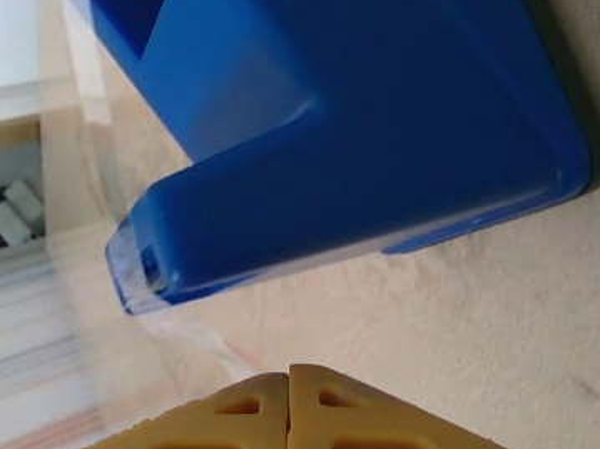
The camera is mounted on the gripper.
> Compute the depth of the blue tape dispenser at [328, 17] in camera coordinates. A rough figure will do.
85 millimeters
> Which is nearest the camera out of pixel [198, 75] and pixel [258, 428]?
Pixel [258, 428]
> From where the camera stands, is pixel [381, 42] or pixel [12, 376] closer?
Pixel [381, 42]
> Next, the distance between pixel [430, 426] and the blue tape dispenser at [328, 17]. A rough figure will do.
52 millimeters
